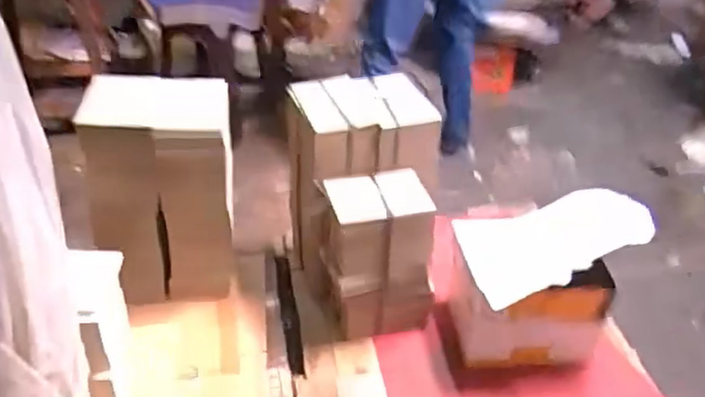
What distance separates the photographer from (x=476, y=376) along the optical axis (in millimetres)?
1576

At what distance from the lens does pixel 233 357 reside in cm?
157.3

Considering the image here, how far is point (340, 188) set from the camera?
59.04 inches

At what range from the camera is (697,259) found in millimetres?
2468

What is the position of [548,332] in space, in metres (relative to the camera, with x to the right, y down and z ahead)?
(0.440, 0.300, 1.519)

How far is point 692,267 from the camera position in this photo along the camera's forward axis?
2472 millimetres

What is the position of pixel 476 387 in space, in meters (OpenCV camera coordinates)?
(0.287, 0.438, 1.569)

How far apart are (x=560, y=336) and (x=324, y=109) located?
0.731 meters

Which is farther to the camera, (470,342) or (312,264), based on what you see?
(312,264)

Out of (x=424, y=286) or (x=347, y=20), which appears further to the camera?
(x=347, y=20)

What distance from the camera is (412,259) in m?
1.565

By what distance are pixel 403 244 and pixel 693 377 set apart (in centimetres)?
149.4

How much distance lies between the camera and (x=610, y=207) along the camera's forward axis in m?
1.484

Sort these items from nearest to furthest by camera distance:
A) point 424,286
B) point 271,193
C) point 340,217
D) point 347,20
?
point 340,217 < point 424,286 < point 271,193 < point 347,20

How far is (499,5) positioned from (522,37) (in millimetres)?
153

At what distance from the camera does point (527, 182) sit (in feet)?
8.346

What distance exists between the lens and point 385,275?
59.22 inches

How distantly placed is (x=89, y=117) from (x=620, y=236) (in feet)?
3.628

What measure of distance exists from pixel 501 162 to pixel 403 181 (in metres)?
1.244

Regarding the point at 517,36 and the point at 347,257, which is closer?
the point at 347,257

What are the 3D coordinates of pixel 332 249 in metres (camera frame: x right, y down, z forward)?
(-0.044, 0.112, 1.497)

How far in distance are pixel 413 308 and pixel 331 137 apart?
0.467 m

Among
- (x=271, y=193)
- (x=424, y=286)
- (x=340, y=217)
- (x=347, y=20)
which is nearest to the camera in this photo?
(x=340, y=217)
